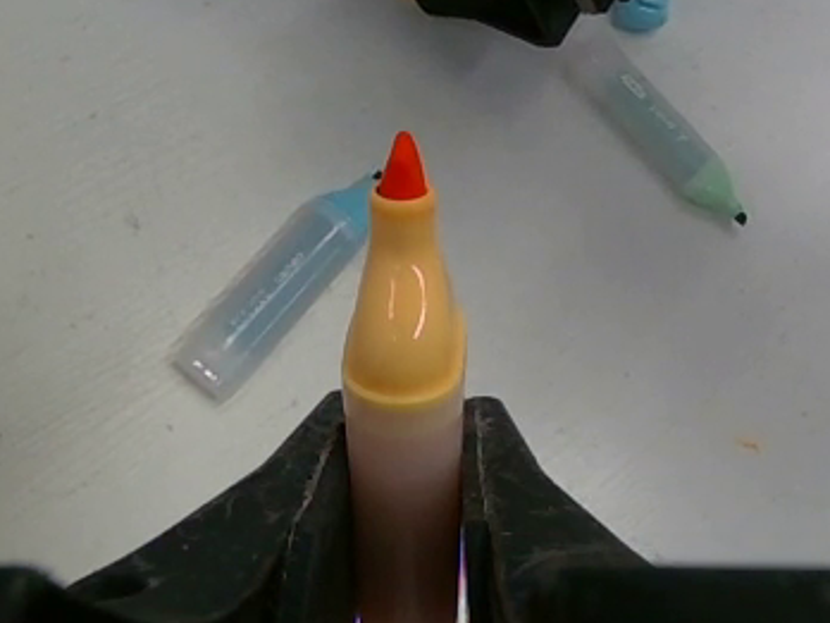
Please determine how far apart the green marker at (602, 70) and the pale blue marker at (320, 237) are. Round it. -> The actual distance between the green marker at (602, 70) and the pale blue marker at (320, 237) is close to 15 cm.
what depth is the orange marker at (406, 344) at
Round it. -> The distance from the camera to the orange marker at (406, 344) is 10 cm.
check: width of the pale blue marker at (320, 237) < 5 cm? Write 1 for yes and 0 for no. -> 1
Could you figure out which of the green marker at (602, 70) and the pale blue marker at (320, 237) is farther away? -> Of the two, the green marker at (602, 70) and the pale blue marker at (320, 237), the farther is the green marker.
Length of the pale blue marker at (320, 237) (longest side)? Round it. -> The overall length of the pale blue marker at (320, 237) works out to 10 cm.
